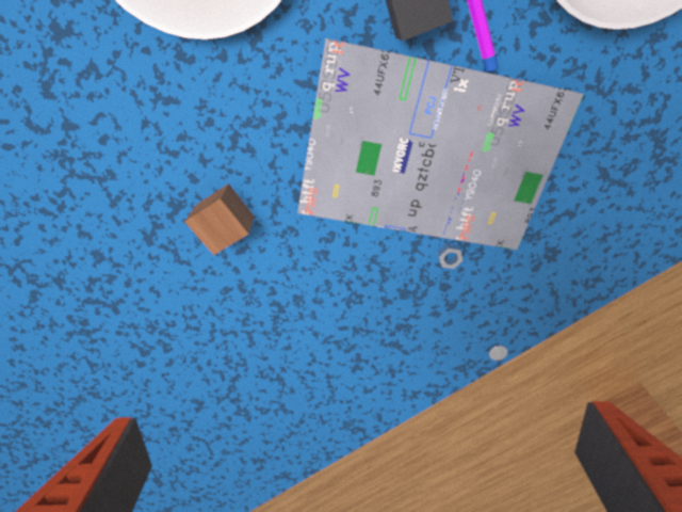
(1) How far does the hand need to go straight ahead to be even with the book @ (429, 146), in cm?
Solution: Roughly 27.7 cm.
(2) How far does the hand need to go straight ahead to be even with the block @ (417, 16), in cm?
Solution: Roughly 24.8 cm.
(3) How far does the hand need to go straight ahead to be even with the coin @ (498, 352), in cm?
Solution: Roughly 29.4 cm.
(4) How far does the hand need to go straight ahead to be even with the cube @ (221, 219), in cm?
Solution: Roughly 24.7 cm.
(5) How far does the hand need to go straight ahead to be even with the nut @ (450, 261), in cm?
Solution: Roughly 28.6 cm.
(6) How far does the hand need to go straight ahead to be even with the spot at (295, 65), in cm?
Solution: Roughly 28.1 cm.
